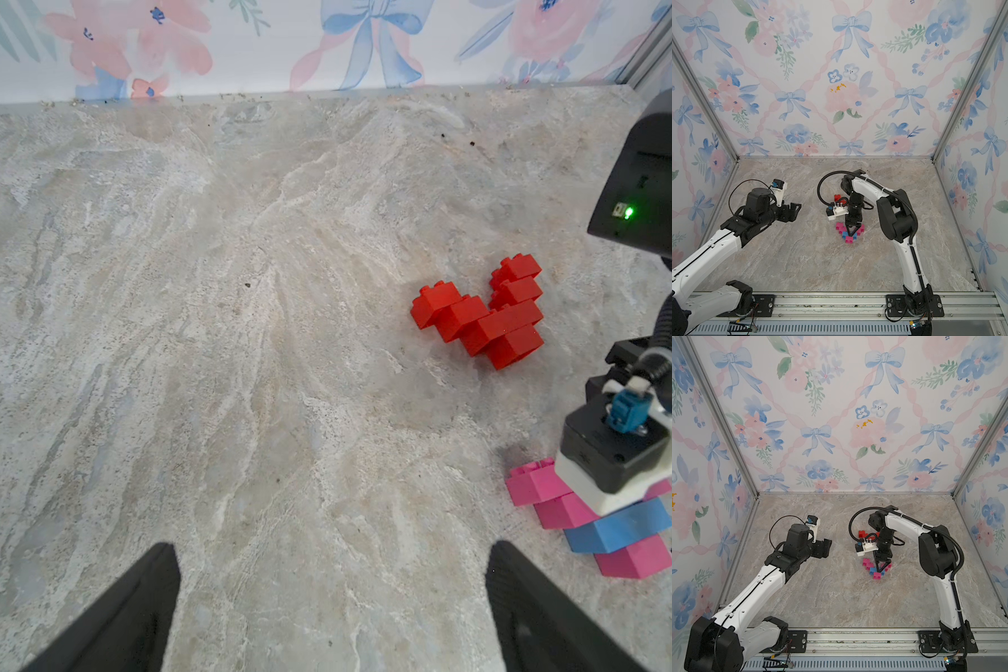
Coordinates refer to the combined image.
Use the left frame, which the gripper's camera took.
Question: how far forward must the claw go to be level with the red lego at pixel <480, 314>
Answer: 23.0 cm

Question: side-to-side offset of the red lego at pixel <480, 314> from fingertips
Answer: Right: 12.2 cm

